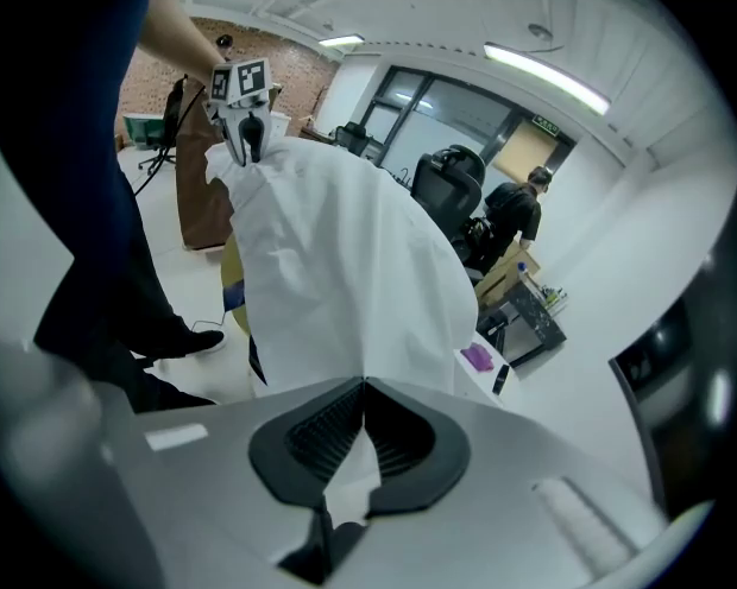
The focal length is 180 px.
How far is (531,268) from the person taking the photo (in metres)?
1.655

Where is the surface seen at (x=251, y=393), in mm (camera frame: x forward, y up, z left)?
(676, -461, 537)

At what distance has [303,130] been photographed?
222.9cm

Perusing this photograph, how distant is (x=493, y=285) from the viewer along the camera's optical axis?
5.877ft

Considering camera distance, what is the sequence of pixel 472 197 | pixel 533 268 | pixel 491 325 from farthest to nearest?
1. pixel 533 268
2. pixel 491 325
3. pixel 472 197

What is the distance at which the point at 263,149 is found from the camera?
10.49 inches

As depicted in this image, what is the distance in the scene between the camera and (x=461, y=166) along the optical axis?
654 millimetres

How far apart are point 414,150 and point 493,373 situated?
3347 mm

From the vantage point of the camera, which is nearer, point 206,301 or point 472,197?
point 472,197

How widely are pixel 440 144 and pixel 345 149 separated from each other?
1522 mm

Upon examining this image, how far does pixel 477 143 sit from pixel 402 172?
132.9 cm

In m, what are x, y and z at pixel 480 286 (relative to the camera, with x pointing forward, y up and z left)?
(1.993, 0.090, -1.384)

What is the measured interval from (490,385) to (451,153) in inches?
42.27

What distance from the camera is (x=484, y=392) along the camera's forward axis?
66.9 centimetres

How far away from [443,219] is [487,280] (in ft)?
5.184

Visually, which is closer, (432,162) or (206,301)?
(432,162)

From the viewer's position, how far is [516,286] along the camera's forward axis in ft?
2.987

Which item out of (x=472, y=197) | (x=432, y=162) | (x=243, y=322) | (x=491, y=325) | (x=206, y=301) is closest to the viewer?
(x=243, y=322)

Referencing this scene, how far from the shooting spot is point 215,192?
0.639m

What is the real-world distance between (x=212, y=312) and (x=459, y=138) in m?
3.539

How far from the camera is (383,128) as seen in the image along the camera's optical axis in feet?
8.766

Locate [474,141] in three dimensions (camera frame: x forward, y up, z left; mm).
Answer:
(1875, 2215, -1558)

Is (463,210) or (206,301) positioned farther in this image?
(206,301)
